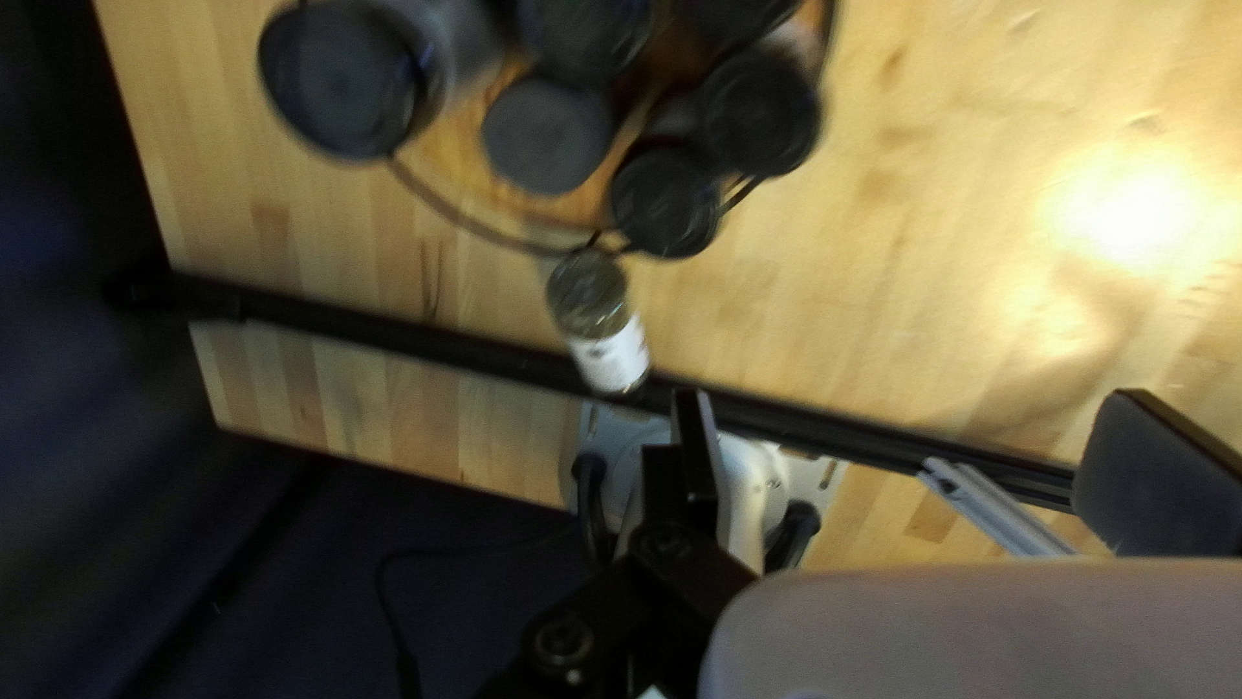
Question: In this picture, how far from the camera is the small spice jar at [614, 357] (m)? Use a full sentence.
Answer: The distance between the lens and the small spice jar at [614, 357] is 0.379 m.

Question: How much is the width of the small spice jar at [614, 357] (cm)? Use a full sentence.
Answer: The breadth of the small spice jar at [614, 357] is about 3.9 cm.

